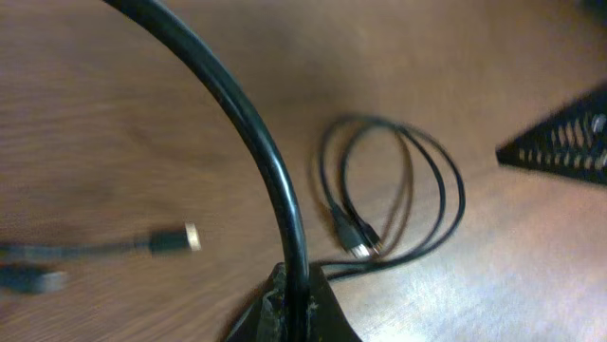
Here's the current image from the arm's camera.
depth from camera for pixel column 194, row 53 approx. 6.7 centimetres
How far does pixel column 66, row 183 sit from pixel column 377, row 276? approx. 26.4 centimetres
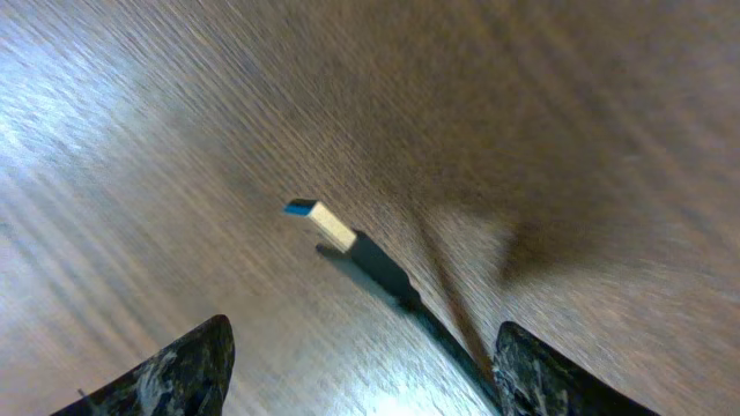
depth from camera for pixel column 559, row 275 approx. 10.8 centimetres
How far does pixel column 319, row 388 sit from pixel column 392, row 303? approx. 4.1 centimetres
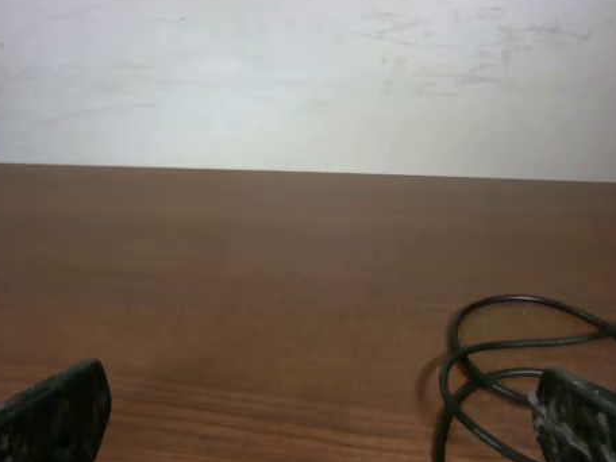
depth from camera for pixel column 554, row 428 approx. 8.6 centimetres
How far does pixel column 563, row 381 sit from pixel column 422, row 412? approx. 21.9 centimetres
